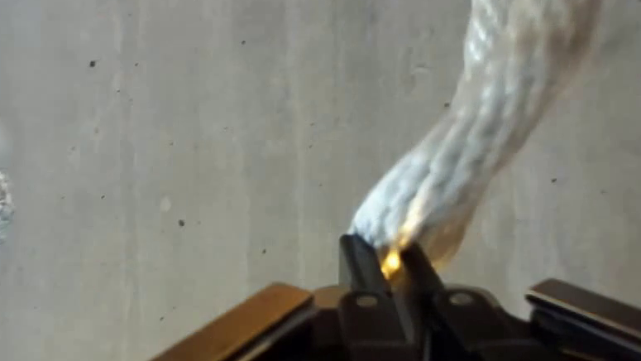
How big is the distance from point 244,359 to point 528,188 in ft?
1.35

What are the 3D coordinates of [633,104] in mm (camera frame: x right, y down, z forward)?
(226, -54, 461)

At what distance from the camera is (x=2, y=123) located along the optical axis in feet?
2.11

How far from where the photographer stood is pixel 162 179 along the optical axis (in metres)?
0.58

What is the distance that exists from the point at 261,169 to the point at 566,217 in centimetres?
25.2

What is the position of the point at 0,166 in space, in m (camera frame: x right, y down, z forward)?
(-0.348, -0.016, 0.640)

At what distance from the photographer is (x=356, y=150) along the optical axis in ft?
1.71

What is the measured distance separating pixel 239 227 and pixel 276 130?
9.4 centimetres

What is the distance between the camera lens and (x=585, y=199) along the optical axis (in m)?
0.47

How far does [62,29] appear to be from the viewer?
24.53 inches

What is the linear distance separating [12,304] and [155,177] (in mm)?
223

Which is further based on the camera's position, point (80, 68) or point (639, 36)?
point (80, 68)

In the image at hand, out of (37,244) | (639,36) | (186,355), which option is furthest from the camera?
(37,244)

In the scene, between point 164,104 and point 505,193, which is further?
point 164,104

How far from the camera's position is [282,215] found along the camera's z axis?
1.765 ft

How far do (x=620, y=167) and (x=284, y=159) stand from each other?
26.3cm

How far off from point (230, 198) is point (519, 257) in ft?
0.82

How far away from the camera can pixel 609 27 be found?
0.47 metres

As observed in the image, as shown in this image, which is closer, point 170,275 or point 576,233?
point 576,233

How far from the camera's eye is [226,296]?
1.805ft

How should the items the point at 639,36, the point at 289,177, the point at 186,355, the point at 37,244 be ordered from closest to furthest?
the point at 186,355 → the point at 639,36 → the point at 289,177 → the point at 37,244

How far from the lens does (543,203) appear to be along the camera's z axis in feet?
1.56

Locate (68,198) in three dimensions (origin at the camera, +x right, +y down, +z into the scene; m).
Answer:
(-0.260, 0.018, 0.609)
